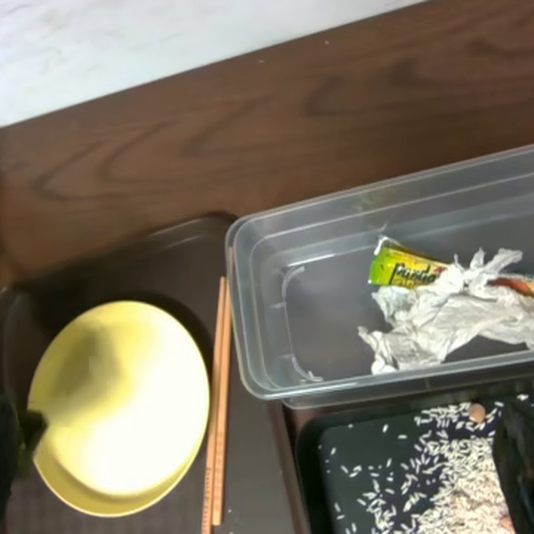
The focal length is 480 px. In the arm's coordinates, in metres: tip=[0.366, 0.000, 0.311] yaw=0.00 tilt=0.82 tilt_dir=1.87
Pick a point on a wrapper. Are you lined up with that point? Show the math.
Wrapper: at (411, 270)
Where the gripper would land if lowered vertically: (374, 439)
Gap right in the picture ≈ 0.041 m
Gap up in the picture ≈ 0.127 m
Picture right, in the arm's axes = (cos(yaw), sin(yaw)) = (cos(0.00), sin(0.00)) = (1.000, 0.000)
Picture up, in the arm's axes = (-sin(yaw), cos(yaw)) = (0.000, 1.000)
Move = gap right × picture right + gap up × picture up = 0.041 × (1.000, 0.000) + 0.127 × (0.000, 1.000) = (0.041, 0.127) m
Goal = tip + move = (0.366, 0.000) + (0.041, 0.127) = (0.407, 0.127) m
Length of the move = √(0.041² + 0.127²) = 0.133 m
Lined up (within 0.02 m)? 0.133 ≥ 0.02, so no
